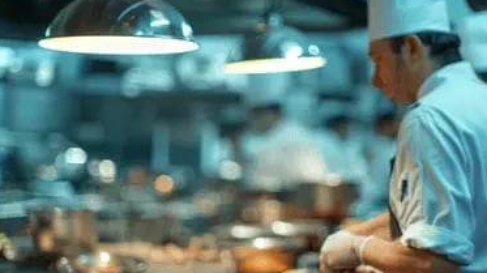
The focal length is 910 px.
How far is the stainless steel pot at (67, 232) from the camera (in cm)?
461.7
